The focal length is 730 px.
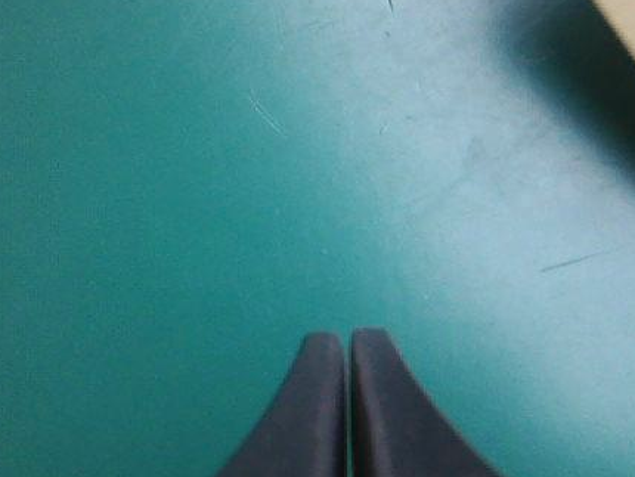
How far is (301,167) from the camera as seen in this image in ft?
0.689

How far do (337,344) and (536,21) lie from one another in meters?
0.134

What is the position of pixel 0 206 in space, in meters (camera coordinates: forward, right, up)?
(0.229, -0.097, 0.010)

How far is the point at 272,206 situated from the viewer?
0.689 ft

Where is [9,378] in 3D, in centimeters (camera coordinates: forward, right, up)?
(21.9, -8.9, -4.0)

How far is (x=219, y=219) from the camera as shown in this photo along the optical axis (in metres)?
0.213

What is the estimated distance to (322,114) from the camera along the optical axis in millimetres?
212

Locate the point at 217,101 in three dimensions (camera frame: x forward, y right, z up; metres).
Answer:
(0.219, -0.030, 0.042)

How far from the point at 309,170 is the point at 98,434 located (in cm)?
9.4

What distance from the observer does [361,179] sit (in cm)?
20.6

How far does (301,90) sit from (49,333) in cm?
10.2

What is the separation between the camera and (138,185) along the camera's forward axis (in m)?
0.220

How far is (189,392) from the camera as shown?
8.12 inches

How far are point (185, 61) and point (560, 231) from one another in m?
0.122

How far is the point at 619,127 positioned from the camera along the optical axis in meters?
0.193

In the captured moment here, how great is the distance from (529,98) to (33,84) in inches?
6.03

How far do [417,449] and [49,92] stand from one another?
19.1cm

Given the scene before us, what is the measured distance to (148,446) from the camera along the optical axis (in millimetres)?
206
